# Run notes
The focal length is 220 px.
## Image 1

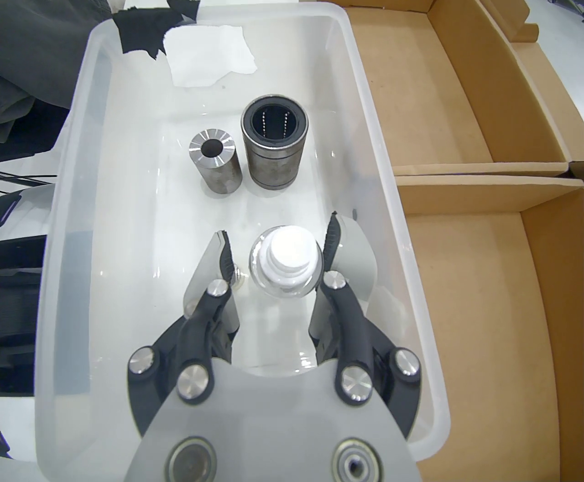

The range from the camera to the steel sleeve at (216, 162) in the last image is 176 millimeters.
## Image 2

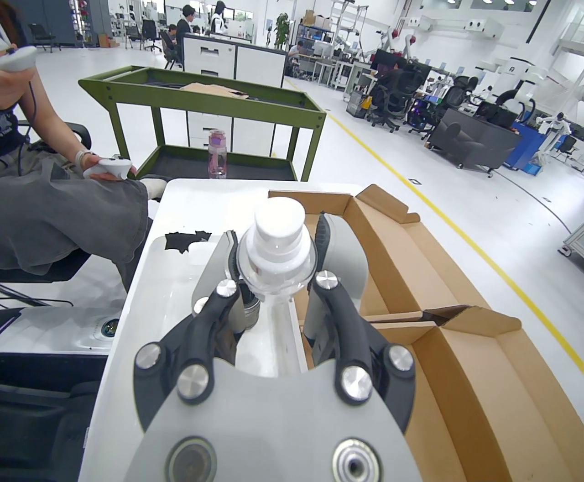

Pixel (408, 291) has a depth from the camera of 352 millimeters.
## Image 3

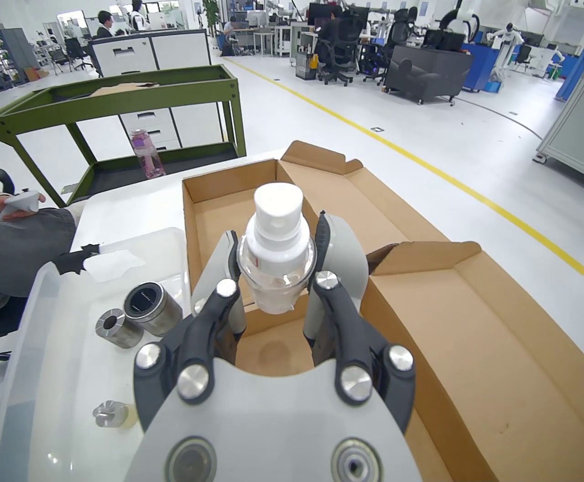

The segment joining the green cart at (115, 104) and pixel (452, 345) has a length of 859 millimeters.
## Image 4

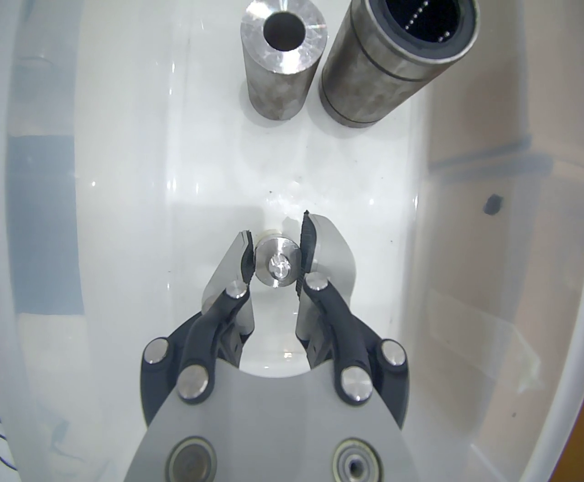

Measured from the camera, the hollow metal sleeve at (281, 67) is 92 millimeters away.
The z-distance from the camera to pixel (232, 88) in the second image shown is 924 millimeters.
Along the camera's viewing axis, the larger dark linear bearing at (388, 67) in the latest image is 84 millimeters out.
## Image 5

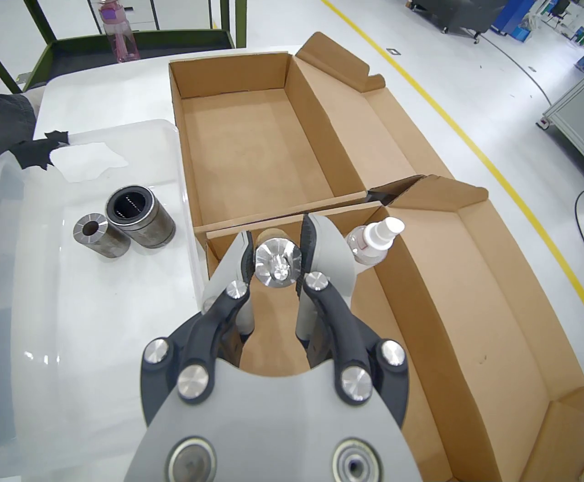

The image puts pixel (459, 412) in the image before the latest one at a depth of 114 millimeters.
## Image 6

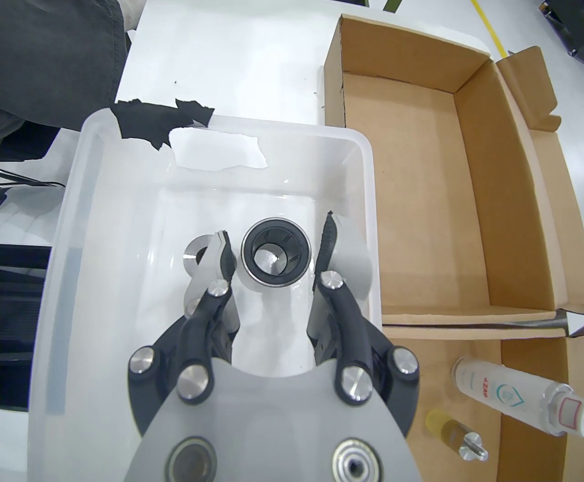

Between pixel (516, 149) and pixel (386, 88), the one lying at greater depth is pixel (386, 88).
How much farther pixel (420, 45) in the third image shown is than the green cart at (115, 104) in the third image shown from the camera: 2347 millimeters.
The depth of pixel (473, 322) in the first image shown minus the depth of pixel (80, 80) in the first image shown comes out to 64 millimeters.
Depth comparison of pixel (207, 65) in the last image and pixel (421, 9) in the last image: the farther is pixel (421, 9) in the last image.
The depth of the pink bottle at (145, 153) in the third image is 794 millimeters.
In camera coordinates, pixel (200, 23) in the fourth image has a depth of 133 millimeters.
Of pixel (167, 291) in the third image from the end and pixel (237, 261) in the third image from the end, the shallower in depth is pixel (237, 261) in the third image from the end.
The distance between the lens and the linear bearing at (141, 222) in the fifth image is 225 millimeters.
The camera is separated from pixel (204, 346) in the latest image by 66 millimeters.
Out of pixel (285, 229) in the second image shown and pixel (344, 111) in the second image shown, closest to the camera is pixel (285, 229) in the second image shown.
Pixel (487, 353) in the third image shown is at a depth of 244 millimeters.
